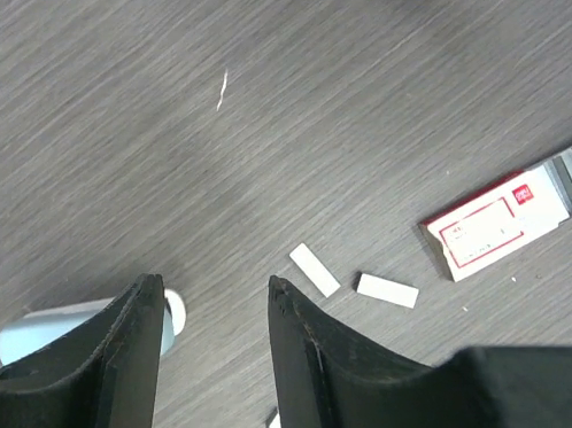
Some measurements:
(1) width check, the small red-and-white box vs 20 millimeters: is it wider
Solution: Yes.
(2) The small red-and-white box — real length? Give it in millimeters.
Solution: 78
